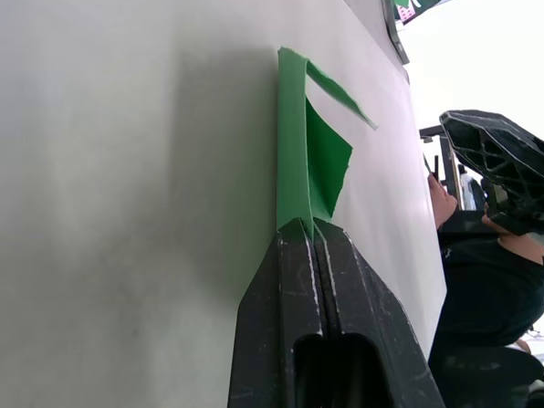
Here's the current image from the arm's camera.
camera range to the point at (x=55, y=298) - 8.5 cm
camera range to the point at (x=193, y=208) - 12.7 cm
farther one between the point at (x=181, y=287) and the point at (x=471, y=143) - the point at (x=471, y=143)
